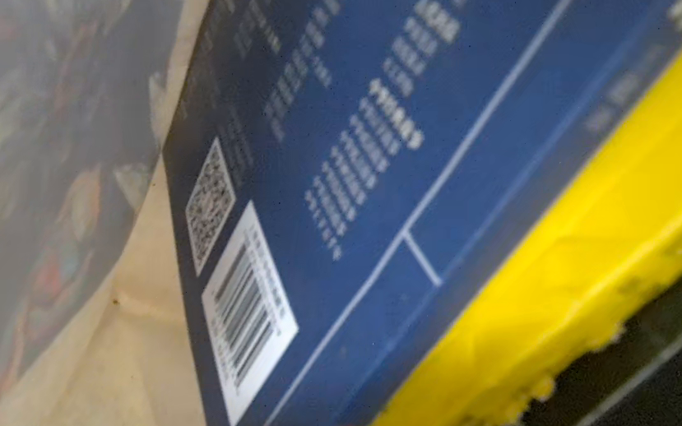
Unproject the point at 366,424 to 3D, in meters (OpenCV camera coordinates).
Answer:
(0.004, 0.031, 0.087)

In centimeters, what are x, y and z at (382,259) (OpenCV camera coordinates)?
(0.6, 0.6, 8.3)

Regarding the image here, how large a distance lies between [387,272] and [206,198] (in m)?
0.07

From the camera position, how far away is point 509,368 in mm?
78

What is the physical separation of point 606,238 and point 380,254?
30mm

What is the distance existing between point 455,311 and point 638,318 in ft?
0.08

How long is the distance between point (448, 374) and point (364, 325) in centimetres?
1.4

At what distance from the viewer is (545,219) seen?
0.243ft

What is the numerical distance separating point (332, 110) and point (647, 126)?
0.05m

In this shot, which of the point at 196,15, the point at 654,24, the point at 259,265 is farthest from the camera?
the point at 196,15

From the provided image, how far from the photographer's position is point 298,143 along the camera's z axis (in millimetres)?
105

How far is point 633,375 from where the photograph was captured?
0.08 meters

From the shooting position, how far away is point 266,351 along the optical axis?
0.10 meters

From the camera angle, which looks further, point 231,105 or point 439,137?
point 231,105

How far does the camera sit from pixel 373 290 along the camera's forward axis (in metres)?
0.08

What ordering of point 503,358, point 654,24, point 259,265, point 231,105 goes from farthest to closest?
point 231,105
point 259,265
point 503,358
point 654,24

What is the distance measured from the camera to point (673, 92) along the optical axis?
2.63 inches

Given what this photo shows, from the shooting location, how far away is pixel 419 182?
80 mm

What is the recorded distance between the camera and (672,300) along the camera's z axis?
0.07m

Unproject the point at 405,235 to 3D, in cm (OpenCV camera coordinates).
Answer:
(0.9, 0.3, 8.0)

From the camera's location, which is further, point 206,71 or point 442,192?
point 206,71

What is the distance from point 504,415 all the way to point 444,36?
52 millimetres

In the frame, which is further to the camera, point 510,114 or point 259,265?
point 259,265
